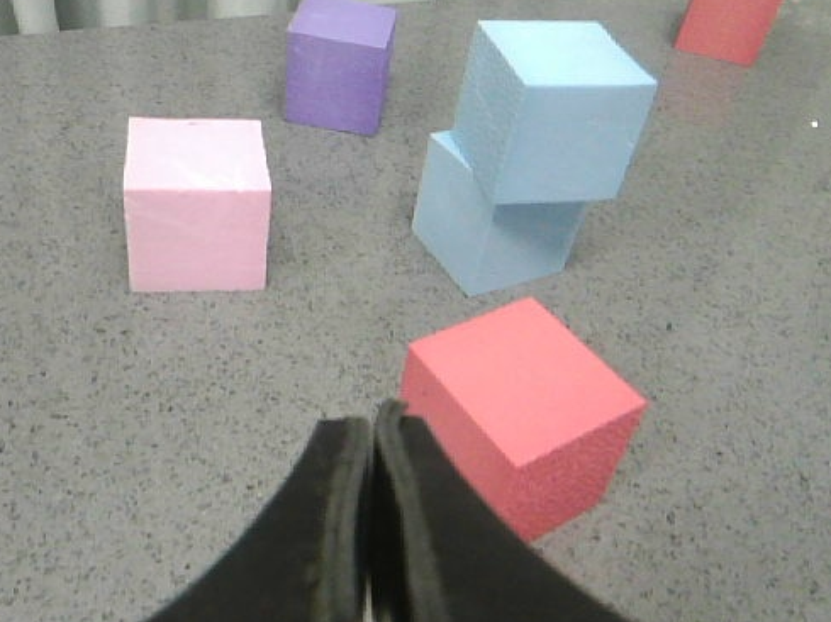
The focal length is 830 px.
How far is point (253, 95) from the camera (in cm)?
54.4
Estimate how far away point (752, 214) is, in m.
0.502
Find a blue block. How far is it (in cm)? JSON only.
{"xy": [555, 100], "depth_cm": 34.0}
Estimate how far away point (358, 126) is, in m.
0.518
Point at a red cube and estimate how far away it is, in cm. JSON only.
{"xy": [531, 417], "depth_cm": 28.0}
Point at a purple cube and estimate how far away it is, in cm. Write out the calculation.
Location: (340, 41)
Endpoints: (286, 55), (387, 72)
Size in the image = √((387 − 286)² + (72 − 55)²) = 102 px
Physical size ≈ 6.1 cm
Distance from the camera = focal length × physical size / size in the image = 830 × 6.1 / 102 = 49.6 cm
